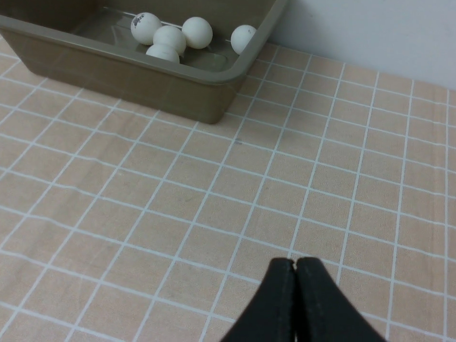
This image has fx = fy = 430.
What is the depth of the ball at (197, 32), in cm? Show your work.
True span ≈ 3.6 cm
Opposite edges: (185, 37), (211, 27)
Apparent span = √((211 − 185)² + (37 − 27)²) = 28 px
Distance from the camera = focal length × true span ÷ apparent span = 430 × 3.6 ÷ 28 = 55.3 cm
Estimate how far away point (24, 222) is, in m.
0.390
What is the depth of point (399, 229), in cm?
43.0
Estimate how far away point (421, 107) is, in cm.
55.8
